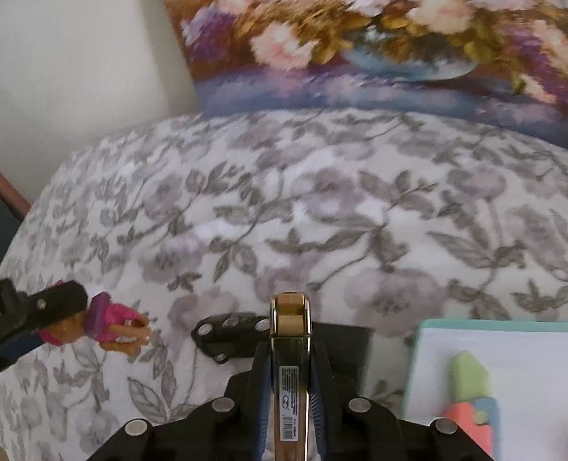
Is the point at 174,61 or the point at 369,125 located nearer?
the point at 369,125

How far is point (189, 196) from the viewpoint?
1.039 ft

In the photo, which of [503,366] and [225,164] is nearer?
[503,366]

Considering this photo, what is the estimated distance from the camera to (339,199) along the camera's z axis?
25.7 cm

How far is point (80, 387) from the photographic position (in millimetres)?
203

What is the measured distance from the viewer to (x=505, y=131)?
0.274m

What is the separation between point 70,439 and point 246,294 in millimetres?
252

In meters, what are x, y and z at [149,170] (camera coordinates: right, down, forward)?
(-0.196, -0.094, 0.381)

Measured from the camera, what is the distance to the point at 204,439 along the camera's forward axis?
0.173ft

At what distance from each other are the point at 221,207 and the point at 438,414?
0.870 feet

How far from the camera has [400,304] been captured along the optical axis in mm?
189

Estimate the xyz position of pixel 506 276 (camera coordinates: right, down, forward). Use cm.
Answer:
(17.9, 2.9, 17.7)

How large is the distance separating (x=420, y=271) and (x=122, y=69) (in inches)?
23.85

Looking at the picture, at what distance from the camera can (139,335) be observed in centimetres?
13.7

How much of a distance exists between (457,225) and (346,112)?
0.208m

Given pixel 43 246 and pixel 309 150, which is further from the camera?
pixel 43 246

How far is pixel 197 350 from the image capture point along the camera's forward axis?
205 millimetres
